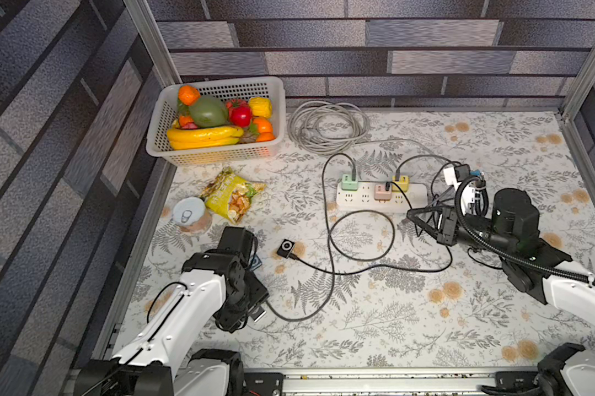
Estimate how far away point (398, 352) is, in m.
0.804
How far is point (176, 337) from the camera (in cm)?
48.0
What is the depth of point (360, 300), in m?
0.872
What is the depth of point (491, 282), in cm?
89.9
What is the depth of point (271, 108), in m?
1.193
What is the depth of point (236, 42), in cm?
109.1
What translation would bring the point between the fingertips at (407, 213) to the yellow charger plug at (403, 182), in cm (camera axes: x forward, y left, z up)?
21.2, -1.7, 4.2
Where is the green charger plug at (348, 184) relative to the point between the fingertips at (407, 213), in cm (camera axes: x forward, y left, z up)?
21.8, 12.0, 3.5
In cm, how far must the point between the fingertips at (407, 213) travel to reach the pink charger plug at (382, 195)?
21.8
